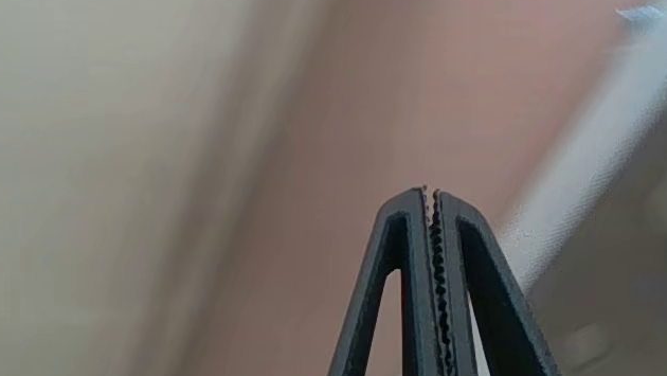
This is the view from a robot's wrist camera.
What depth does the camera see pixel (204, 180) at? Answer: 24.7 inches
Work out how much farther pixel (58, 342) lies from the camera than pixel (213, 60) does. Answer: 4.0 inches
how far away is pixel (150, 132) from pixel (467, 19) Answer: 10.2 inches
